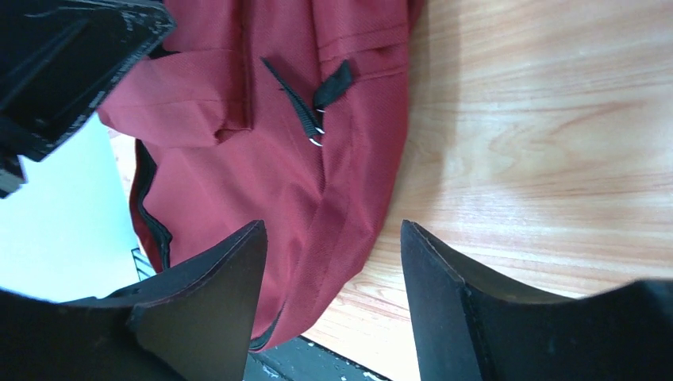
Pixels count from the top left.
[request] How far into the scene is the spot at pixel (410, 345), counting from the camera? Report lengths in cm. Tell me briefly.
[reply] I'd estimate 23.8 centimeters.
[request] What distance separates the spot at pixel (410, 345) from the spot at pixel (268, 366)? Report lengths in cm. Tell me briefly.
[reply] 22.8 centimeters or so.
[request] I'd like the distance from the camera to the spot at pixel (494, 135). Report lengths in cm. Tell me briefly.
[reply] About 16.5 centimeters from the camera.
[request] Let me know the depth of the spot at pixel (223, 202). Report lengths in cm. Tell me briefly.
[reply] The depth is 24.0 centimeters.
